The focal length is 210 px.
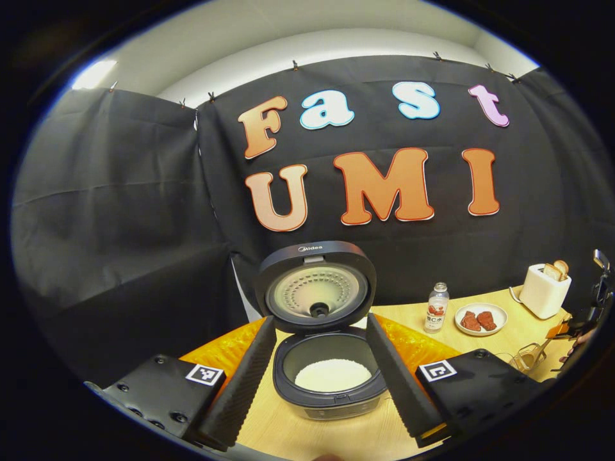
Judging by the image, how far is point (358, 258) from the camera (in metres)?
0.318

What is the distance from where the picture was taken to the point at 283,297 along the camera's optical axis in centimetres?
38.1

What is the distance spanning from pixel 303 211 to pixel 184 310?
0.729 metres

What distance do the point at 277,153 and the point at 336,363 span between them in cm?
91.0

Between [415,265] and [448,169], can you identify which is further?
[415,265]

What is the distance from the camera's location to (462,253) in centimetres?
58.8

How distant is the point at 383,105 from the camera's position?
602mm

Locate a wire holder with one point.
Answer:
(526, 357)

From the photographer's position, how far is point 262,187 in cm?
92.6

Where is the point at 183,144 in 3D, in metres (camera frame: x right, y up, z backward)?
(-0.685, 0.537, -0.882)

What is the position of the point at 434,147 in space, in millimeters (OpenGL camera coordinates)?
(441, 335, -565)

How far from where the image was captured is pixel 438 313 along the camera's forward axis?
1.457ft

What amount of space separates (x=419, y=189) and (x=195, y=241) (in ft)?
3.236

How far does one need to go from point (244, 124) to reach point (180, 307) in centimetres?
104.2

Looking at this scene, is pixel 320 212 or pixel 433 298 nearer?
pixel 433 298

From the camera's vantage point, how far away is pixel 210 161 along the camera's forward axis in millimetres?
1000

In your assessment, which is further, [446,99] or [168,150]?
[168,150]

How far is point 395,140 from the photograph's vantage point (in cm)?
61.8
